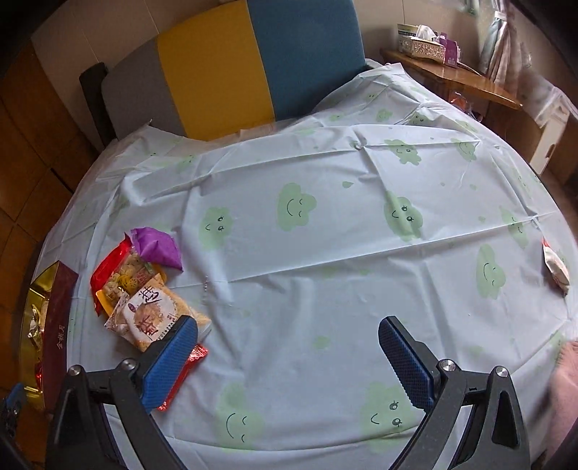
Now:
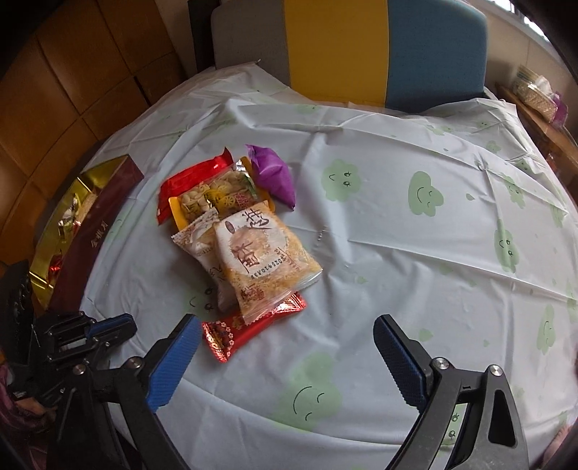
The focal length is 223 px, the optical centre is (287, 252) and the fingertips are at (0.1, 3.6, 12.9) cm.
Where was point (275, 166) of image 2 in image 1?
[152, 243]
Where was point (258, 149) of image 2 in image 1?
[139, 231]
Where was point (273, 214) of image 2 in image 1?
[162, 286]
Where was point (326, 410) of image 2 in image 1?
[255, 430]
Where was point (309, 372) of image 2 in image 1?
[230, 402]
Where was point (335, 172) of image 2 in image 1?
[210, 221]
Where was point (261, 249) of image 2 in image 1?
[157, 318]
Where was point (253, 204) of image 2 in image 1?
[149, 279]
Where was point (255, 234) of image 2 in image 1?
[150, 307]
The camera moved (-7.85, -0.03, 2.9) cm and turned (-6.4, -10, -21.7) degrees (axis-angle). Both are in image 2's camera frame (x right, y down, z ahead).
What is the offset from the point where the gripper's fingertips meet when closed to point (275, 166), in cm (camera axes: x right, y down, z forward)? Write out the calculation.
In image 1: (152, 243)
Lens distortion: too large to triangulate
Depth by eye: about 19.0 cm
Right of the camera: about -1.1 cm
Down from the camera: about -7.7 cm
From the fingertips = (right, down, depth) - fingertips = (-1.1, -7.7, 19.0) - (0.1, 3.6, 12.9) = (-1.2, -11.3, 6.1) cm
Between the fingers? no
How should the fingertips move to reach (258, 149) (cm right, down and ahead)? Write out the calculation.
In image 1: (139, 231)
Lens distortion: too large to triangulate
Depth by eye: about 20.3 cm
Right of the camera: about -2.9 cm
Down from the camera: about -10.2 cm
From the fingertips = (right, down, depth) - fingertips = (-2.9, -10.2, 20.3) - (0.1, 3.6, 12.9) = (-3.0, -13.8, 7.4) cm
Between the fingers? no
